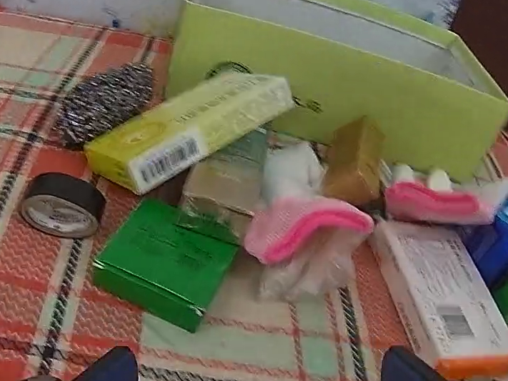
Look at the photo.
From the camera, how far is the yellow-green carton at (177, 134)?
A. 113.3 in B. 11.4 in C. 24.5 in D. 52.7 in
B
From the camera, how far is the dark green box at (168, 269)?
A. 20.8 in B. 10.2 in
B
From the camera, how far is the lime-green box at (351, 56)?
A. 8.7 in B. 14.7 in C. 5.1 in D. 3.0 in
B
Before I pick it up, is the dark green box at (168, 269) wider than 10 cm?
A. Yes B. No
B
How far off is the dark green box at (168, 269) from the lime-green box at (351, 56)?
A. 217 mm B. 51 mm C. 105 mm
A
